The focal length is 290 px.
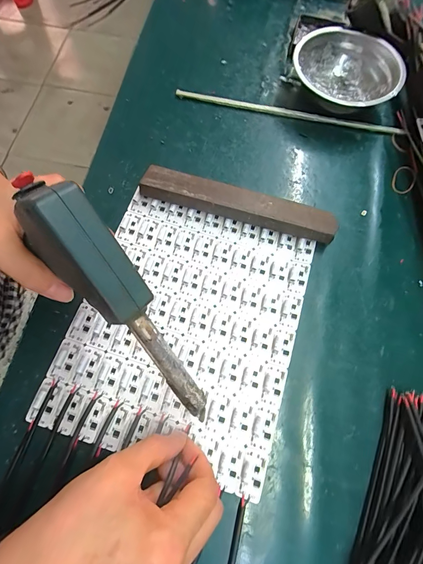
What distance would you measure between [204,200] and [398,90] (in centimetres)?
25.2

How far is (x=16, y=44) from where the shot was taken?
144.6 centimetres

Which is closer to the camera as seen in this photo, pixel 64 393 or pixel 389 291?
pixel 64 393

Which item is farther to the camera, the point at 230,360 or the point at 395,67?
the point at 395,67

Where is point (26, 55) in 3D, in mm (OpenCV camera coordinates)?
(-903, -1108, 1433)

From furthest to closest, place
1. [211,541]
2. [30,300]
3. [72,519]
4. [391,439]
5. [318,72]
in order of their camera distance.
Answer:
[318,72] > [30,300] > [391,439] > [211,541] > [72,519]

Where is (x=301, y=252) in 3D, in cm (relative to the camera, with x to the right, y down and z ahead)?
(9.2, -3.0, 29.8)

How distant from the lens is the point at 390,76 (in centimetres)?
34.9

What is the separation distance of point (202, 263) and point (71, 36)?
169.9 cm

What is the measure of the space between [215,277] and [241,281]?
0.026m

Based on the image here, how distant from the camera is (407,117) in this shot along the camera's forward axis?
349mm

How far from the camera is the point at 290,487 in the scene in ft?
0.774

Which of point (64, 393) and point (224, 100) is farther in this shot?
point (224, 100)

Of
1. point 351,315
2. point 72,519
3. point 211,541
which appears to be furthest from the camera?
point 351,315

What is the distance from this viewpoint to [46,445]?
236 mm

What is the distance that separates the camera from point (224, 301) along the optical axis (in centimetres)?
28.2

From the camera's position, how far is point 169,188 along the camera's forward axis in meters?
0.296

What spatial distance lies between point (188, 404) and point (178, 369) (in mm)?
28

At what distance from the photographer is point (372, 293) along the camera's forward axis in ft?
0.959

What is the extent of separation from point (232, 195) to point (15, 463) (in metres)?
0.298

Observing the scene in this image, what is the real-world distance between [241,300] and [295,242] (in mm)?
85

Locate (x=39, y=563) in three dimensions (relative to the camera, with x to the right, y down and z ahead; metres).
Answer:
(-0.086, 0.140, 0.146)

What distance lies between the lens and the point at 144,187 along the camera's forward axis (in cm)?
29.8
